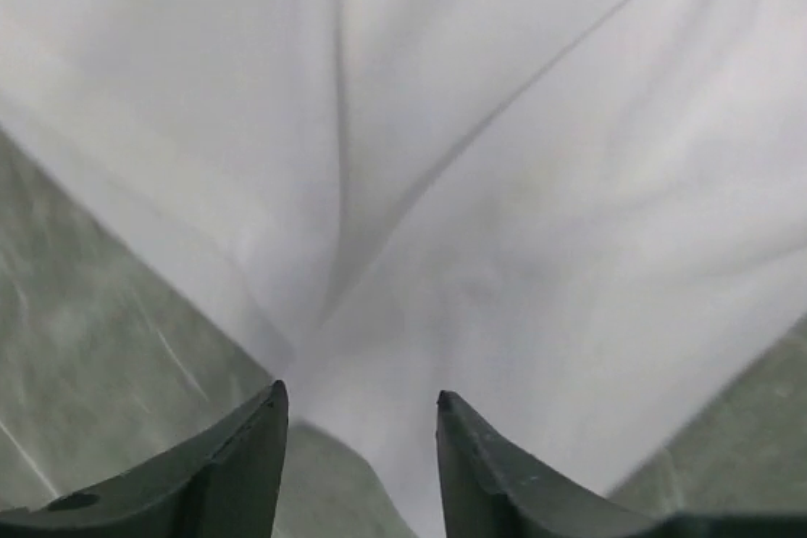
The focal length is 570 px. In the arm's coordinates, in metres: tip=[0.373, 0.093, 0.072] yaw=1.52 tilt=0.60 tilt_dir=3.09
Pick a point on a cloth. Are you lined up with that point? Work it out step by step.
Cloth: pixel (551, 202)
Spot straight below the gripper: (368, 336)
Offset right in the picture ≈ 0.063 m
Offset up in the picture ≈ 0.049 m
Picture right, in the arm's axes = (cos(yaw), sin(yaw)) = (cos(1.52), sin(1.52)) = (0.051, 0.999)
Picture up, in the arm's axes = (-sin(yaw), cos(yaw)) = (-0.999, 0.051)
Move = offset right × picture right + offset up × picture up = 0.063 × (0.051, 0.999) + 0.049 × (-0.999, 0.051) = (-0.046, 0.065) m
Target = tip + move = (0.373, 0.093) + (-0.046, 0.065) = (0.327, 0.158) m
Length of the move = √((-0.046)² + 0.065²) = 0.080 m
Lined up (within 0.02 m)? 0.080 ≥ 0.02, so no
